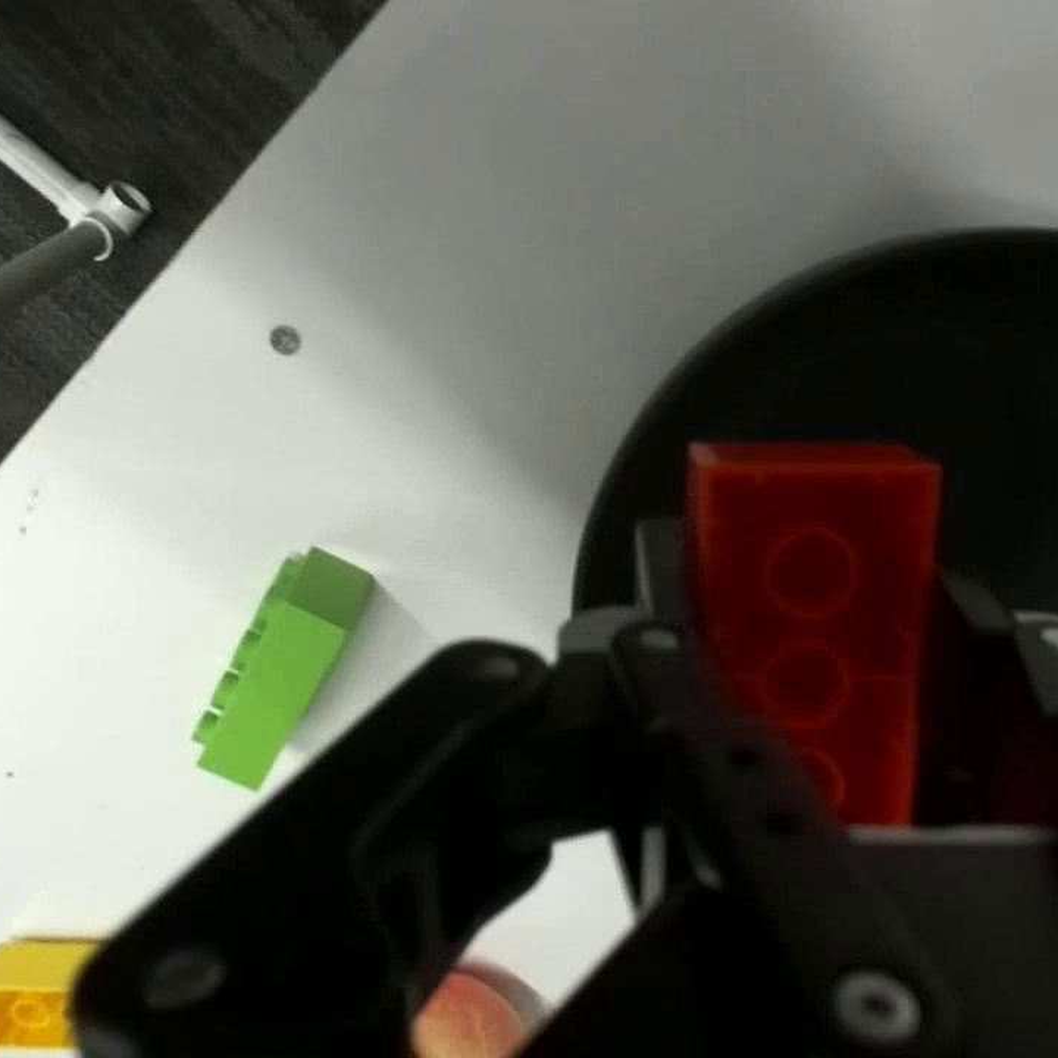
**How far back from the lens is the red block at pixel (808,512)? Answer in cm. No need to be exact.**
Approximately 15 cm.

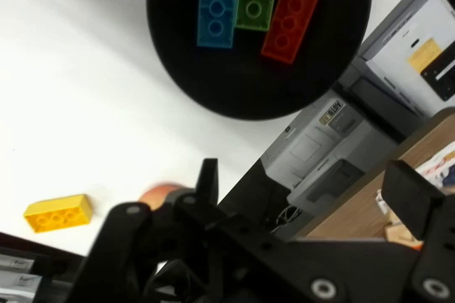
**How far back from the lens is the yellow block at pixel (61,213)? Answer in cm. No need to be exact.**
Approximately 36 cm.

